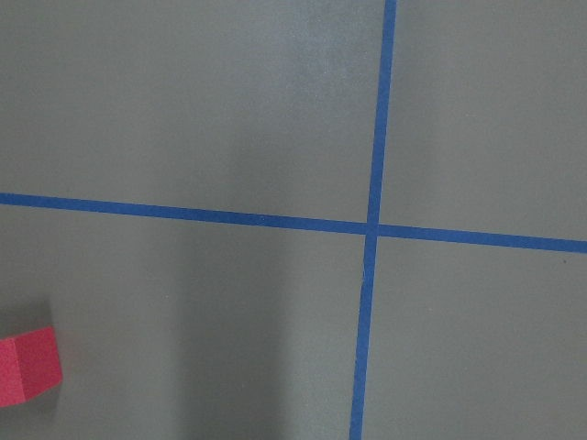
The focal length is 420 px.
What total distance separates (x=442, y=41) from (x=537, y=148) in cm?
12.3

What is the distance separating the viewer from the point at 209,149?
369 millimetres

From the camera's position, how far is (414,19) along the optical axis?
0.365 metres

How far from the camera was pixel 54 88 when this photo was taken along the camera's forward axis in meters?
0.376

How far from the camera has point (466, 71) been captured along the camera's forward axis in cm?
36.2

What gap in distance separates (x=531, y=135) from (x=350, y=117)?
15.4 cm

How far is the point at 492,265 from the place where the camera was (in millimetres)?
359

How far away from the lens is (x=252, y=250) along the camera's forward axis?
1.202ft

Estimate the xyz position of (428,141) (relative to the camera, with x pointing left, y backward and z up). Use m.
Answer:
(-0.116, -0.362, 0.066)

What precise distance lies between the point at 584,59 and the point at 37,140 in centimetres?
48.1

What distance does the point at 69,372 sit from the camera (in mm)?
369

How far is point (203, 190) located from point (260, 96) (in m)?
0.095

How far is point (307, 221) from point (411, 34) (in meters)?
0.185

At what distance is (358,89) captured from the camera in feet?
1.199

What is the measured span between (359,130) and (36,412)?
1.231 feet

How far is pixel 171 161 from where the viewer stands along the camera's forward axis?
0.370 meters

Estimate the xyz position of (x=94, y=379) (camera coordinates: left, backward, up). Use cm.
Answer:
(17.3, -36.9, -14.0)

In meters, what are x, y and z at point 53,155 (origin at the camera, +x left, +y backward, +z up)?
(0.213, -0.374, 0.056)
